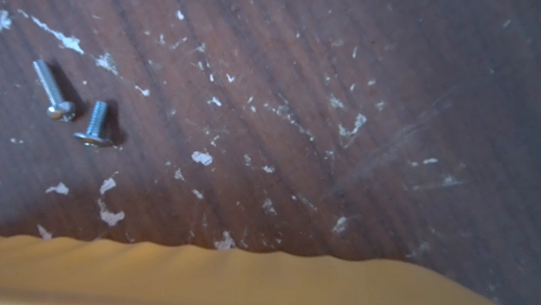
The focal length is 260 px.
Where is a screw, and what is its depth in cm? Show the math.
Position in the image: (61, 110)
Edge pixels: (37, 73), (68, 121)
Size in pixels = √((68 − 37)² + (121 − 73)²) = 57 px
Real size ≈ 2.1 cm
Depth = focal length × real size ÷ size in pixels = 260 × 2.1 ÷ 57 = 9.6 cm
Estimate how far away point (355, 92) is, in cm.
9.2
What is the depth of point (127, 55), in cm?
9.9
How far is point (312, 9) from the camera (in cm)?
9.2
